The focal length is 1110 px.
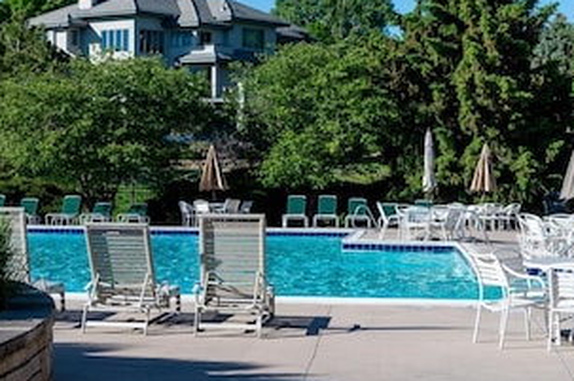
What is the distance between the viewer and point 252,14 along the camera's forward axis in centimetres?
6393

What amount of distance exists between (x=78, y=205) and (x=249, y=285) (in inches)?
793

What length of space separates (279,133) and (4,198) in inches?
325

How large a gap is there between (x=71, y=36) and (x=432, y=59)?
32516mm

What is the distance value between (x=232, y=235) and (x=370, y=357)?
1902mm

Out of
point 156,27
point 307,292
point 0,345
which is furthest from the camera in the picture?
point 156,27

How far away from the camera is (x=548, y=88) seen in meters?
33.1

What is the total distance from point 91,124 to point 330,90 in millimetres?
6819

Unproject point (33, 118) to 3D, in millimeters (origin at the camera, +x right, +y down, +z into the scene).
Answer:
(-7038, -2008, 30291)

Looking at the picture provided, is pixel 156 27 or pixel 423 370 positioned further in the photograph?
pixel 156 27

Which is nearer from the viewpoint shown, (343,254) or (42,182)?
(343,254)

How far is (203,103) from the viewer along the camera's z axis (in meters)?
32.8

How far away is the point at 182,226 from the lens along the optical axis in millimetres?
29962

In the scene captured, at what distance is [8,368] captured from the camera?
5.37 m

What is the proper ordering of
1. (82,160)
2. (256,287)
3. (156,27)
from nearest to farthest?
(256,287) → (82,160) → (156,27)

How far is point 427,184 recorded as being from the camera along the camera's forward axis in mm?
29592

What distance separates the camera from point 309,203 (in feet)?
109

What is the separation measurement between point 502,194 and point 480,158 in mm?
3036

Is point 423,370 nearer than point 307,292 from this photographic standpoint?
Yes

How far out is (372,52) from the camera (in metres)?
34.0

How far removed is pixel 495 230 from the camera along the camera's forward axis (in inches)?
1174

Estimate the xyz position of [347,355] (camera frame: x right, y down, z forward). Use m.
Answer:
(0.51, 1.41, 9.54)

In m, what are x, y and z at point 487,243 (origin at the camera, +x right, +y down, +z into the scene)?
(4.38, 1.17, 24.81)
